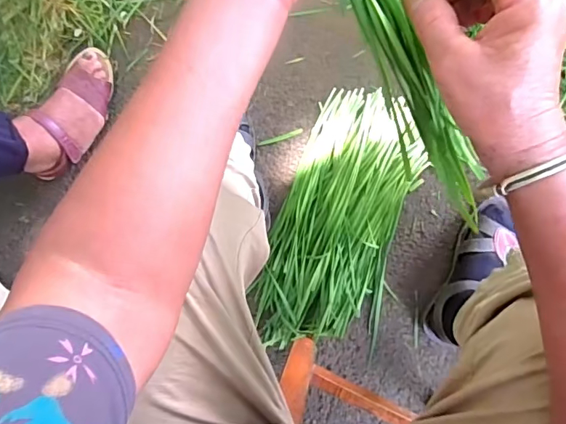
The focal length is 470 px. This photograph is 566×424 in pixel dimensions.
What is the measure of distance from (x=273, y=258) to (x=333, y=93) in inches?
11.14

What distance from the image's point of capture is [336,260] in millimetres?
725

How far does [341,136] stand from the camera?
72.5 centimetres

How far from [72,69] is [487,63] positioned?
0.708 m

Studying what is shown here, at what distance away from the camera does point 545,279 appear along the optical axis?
26.9cm

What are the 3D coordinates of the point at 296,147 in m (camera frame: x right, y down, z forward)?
(0.021, -0.106, 0.766)

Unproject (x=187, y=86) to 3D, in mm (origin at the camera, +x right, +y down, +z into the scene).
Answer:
(-55, -73, 271)

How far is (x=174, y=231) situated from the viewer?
27.9 cm

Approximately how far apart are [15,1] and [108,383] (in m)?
0.788

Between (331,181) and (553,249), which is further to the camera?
(331,181)

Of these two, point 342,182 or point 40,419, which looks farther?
point 342,182

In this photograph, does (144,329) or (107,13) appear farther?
(107,13)

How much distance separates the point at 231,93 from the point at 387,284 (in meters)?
0.550

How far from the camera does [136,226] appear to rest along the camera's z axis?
0.266 meters

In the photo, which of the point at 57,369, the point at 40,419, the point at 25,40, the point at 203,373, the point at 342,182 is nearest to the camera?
the point at 40,419

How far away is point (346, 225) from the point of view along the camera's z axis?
2.351ft

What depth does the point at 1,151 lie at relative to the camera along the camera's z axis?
647 millimetres

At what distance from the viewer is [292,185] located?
75.2 cm

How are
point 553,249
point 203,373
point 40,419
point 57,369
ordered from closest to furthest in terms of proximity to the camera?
point 40,419
point 57,369
point 553,249
point 203,373

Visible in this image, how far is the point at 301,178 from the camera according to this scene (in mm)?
741

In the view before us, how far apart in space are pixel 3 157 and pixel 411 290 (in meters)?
0.644

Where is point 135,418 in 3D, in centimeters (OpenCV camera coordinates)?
(-10.9, 15.3, 34.5)

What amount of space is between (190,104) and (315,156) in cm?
48.2
